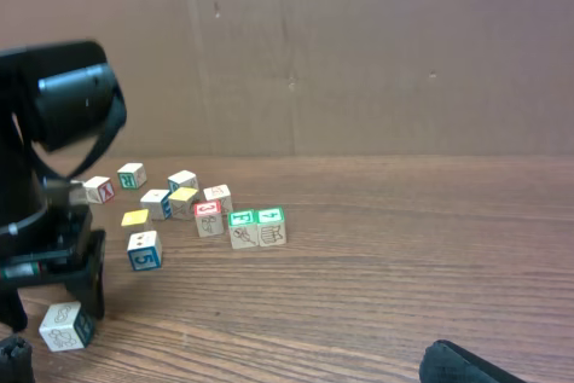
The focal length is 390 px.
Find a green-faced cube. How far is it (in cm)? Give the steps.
Pixel: (244, 239)
Endpoints: (241, 212), (245, 247)
Span in pixels = √((245 - 241)² + (247 - 212)²) = 35 px
Physical span ≈ 3.9 cm
Depth = focal length × physical span / span in pixels = 390 × 3.9 / 35 = 43.5 cm
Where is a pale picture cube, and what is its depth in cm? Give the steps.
Pixel: (67, 326)
Endpoints: (63, 303), (69, 350)
Span in pixels = √((69 - 63)² + (350 - 303)²) = 47 px
Physical span ≈ 4.0 cm
Depth = focal length × physical span / span in pixels = 390 × 4.0 / 47 = 33.2 cm
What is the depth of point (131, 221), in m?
0.46
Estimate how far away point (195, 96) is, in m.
0.65
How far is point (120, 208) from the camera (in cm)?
56.6
